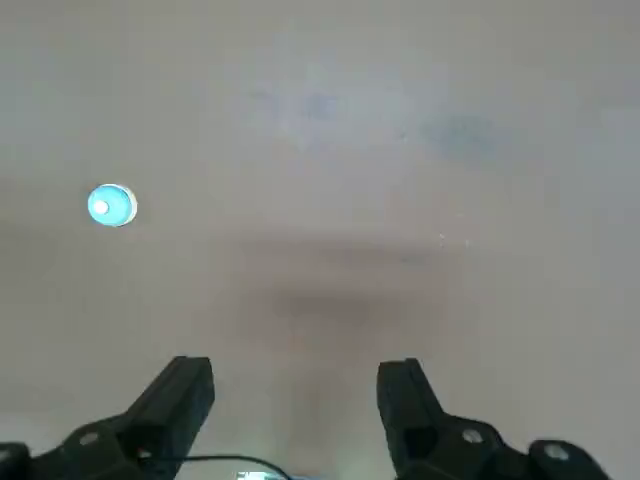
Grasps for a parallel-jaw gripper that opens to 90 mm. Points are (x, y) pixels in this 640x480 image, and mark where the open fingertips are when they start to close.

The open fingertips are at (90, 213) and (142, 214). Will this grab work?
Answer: Yes

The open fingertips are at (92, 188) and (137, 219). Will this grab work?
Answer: Yes

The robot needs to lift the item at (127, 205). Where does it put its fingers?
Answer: [[107, 178], [123, 231]]

